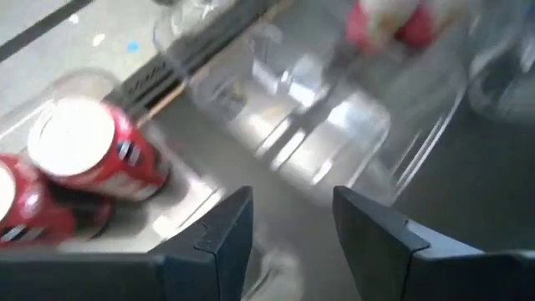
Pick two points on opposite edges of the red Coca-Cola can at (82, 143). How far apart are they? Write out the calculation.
True size ≈ 12.6 cm
Opposite edges: (30, 130), (168, 165)
Size in the image = sqrt((168 - 30)^2 + (165 - 130)^2) = 142 px
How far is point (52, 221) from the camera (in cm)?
19.7
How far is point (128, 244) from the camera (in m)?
0.276
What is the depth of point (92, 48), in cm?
33.3
